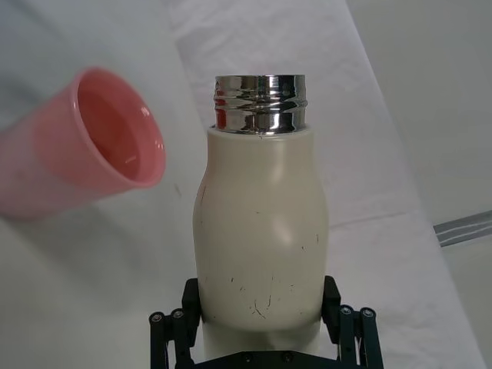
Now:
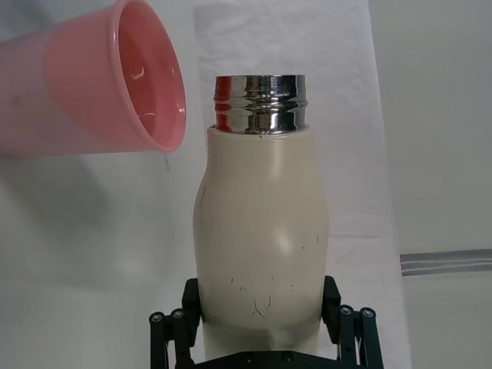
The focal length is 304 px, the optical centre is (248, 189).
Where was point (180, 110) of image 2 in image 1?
[158, 146]
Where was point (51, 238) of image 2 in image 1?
[78, 278]
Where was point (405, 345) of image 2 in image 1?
[458, 317]
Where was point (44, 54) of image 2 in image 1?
[31, 134]
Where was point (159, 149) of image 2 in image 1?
[141, 187]
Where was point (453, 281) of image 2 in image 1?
out of view
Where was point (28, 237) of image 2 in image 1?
[58, 281]
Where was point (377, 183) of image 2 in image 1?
[390, 160]
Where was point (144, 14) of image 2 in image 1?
[105, 77]
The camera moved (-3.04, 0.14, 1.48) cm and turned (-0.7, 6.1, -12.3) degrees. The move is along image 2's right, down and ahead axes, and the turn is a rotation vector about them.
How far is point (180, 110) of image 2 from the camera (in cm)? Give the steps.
Same point in image 1: (158, 146)
Lens distortion: small
Corrected for the turn = (158, 146) rotated by (0.7, -6.1, 12.3) degrees = (134, 118)
Shift in x = 134 − 180 = -46 px
Pixels from centre = 134 − 248 = -114 px
Depth = (focal length × move right − pixels from centre × move ahead) / shift = (304 × (-3.04) − (-114) × 1.48) / (-46) = (-924.16 − (-168.72)) / (-46) = -755.44 / (-46) = 16.4 cm
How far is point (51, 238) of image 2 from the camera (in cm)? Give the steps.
Same point in image 1: (78, 278)
Lens distortion: small
Corrected for the turn = (78, 278) rotated by (0.7, -6.1, 12.3) degrees = (17, 236)
Shift in x = 17 − 51 = -34 px
Pixels from centre = 17 − 248 = -231 px
Depth = (focal length × move right − pixels from centre × move ahead) / shift = (304 × (-3.04) − (-231) × 1.48) / (-34) = (-924.16 − (-341.88)) / (-34) = -582.28 / (-34) = 17.1 cm
